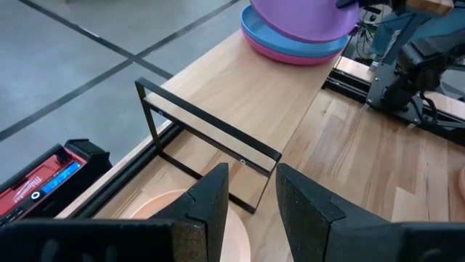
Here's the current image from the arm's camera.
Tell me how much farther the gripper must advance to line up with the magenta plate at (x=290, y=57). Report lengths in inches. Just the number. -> 12.0
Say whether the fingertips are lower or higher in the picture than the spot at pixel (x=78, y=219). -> higher
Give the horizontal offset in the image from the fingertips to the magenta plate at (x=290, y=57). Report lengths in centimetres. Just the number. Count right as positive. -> +8.2
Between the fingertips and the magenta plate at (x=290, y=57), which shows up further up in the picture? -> the magenta plate at (x=290, y=57)
